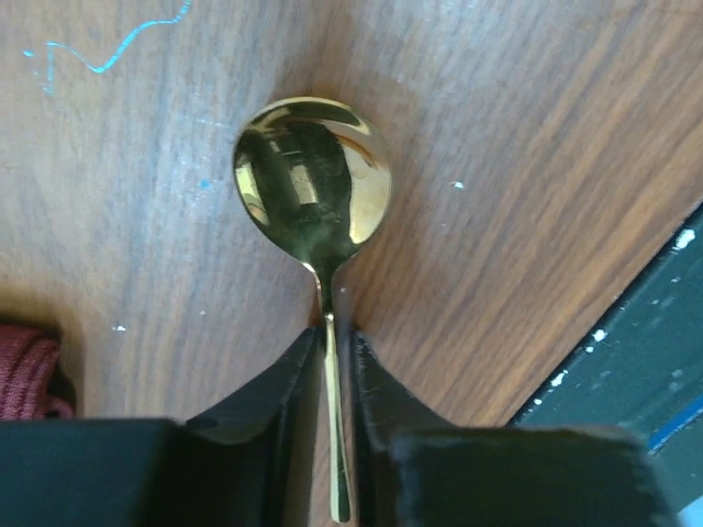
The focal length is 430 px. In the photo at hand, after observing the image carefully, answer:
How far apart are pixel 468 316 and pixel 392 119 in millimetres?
73

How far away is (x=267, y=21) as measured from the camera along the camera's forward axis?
97mm

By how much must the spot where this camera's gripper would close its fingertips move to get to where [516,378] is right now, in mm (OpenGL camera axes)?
(69, -19, -17)

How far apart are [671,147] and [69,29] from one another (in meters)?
0.154

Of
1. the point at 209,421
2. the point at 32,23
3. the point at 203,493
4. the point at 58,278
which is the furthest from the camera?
the point at 58,278

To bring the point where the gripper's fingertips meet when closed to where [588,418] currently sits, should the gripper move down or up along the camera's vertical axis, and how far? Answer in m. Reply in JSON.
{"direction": "down", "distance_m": 0.039}

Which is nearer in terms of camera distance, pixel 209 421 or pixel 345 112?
pixel 209 421

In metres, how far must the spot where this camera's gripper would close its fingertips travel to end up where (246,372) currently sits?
0.039

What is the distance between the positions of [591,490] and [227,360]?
0.467ft

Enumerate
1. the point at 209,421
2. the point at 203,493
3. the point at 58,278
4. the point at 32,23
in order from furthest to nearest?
the point at 58,278
the point at 32,23
the point at 209,421
the point at 203,493

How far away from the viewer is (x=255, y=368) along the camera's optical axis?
0.520 ft

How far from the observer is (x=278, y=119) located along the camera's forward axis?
0.334 feet

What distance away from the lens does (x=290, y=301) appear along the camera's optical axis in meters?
0.141

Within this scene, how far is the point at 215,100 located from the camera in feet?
0.348

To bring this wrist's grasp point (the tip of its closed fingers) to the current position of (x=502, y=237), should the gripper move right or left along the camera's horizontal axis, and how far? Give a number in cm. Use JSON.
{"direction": "right", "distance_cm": 5.2}

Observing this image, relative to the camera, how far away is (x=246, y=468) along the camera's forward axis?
0.156 feet

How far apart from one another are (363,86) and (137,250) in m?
0.083

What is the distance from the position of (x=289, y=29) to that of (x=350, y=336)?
88 millimetres

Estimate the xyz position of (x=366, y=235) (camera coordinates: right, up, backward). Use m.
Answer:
(0.002, 0.009, -0.120)

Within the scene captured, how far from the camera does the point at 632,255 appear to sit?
0.441 ft

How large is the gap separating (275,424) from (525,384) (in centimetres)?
12.6

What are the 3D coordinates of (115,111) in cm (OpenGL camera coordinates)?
(-6.1, 3.9, -10.7)

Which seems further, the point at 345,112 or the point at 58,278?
the point at 58,278

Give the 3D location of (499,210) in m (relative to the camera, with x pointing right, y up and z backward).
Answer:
(0.041, 0.017, -0.125)

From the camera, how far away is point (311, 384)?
116mm

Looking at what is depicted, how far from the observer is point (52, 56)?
100 millimetres
